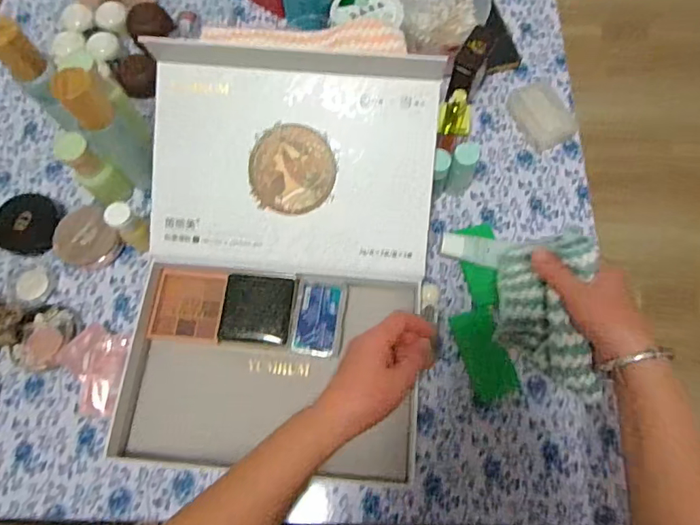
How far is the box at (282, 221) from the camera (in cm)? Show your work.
Opposite edges: (265, 48), (228, 467)
Real size ~ 41.3 cm
Size in pixels = sqrt((265 - 228)**2 + (467 - 48)**2) = 421 px
Focal length ~ 490 px
Distance = focal length * real size / size in pixels = 490 * 41.3 / 421 = 48.1 cm
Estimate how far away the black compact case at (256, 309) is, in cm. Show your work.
Opposite edges: (222, 306), (291, 313)
Real size ~ 7.2 cm
Size in pixels = sqrt((291 - 222)**2 + (313 - 306)**2) = 69 px
Distance = focal length * real size / size in pixels = 490 * 7.2 / 69 = 51.1 cm
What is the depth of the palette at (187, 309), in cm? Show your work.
Opposite edges: (153, 304), (222, 304)
Real size ~ 7.2 cm
Size in pixels = 222 - 153 = 69 px
Distance = focal length * real size / size in pixels = 490 * 7.2 / 69 = 51.1 cm
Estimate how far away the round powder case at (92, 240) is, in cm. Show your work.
Opposite edges: (52, 242), (123, 242)
Real size ~ 7.8 cm
Size in pixels = 123 - 52 = 71 px
Distance = focal length * real size / size in pixels = 490 * 7.8 / 71 = 53.8 cm
